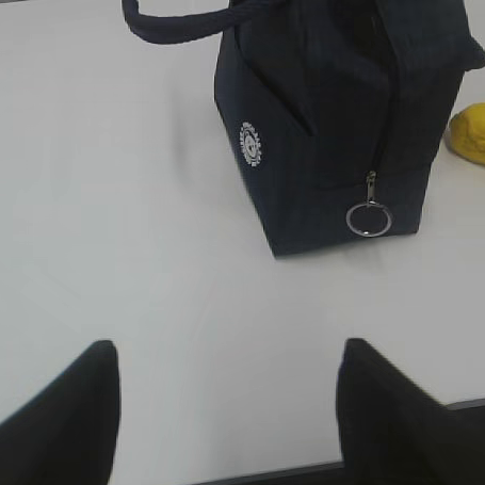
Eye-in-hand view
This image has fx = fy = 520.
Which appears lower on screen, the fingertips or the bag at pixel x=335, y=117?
The fingertips
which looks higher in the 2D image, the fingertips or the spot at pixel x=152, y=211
The spot at pixel x=152, y=211
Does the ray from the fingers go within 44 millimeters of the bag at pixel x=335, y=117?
No
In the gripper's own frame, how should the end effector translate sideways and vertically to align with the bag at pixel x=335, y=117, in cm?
6.7 centimeters to the right / 2.7 centimeters up
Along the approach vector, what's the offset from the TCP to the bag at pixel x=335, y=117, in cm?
22.0 centimeters
